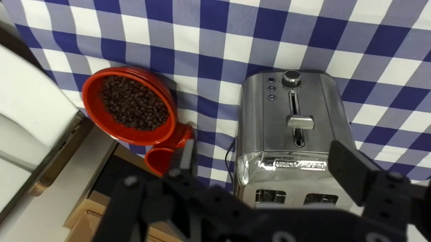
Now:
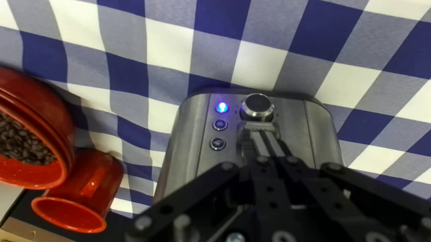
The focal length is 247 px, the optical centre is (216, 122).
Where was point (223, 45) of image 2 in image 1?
[270, 45]
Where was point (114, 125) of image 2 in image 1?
[195, 102]
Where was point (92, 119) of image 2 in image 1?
[181, 99]
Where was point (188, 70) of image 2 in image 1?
[247, 61]
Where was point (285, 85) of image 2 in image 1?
[307, 65]
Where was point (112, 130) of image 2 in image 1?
[193, 106]
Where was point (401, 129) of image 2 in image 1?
[382, 90]
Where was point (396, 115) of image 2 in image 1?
[377, 81]
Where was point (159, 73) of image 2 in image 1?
[229, 64]
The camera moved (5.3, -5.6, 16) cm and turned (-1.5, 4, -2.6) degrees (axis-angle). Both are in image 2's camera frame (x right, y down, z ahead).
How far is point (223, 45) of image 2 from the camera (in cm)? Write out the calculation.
In image 1: (270, 45)
Lens distortion: small
With the camera's turn undone = (270, 45) rotated by (1.5, -4, 2.6) degrees = (256, 41)
Shift in x = 256 − 223 = 33 px
Pixels from centre = 256 − 216 = 40 px
Depth = (focal length × move right − pixels from centre × move ahead) / shift = (247 × 5.3 − 40 × 16) / 33 = (1309.1 − 640) / 33 = 669.1 / 33 = 20.3 cm
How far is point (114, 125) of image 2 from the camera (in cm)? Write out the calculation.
In image 1: (195, 102)
Lens distortion: small
With the camera's turn undone = (195, 102) rotated by (1.5, -4, 2.6) degrees = (179, 94)
Shift in x = 179 − 114 = 65 px
Pixels from centre = 179 − 216 = -37 px
Depth = (focal length × move right − pixels from centre × move ahead) / shift = (247 × 5.3 − (-37) × 16) / 65 = (1309.1 − (-592)) / 65 = 1901.1 / 65 = 29.2 cm
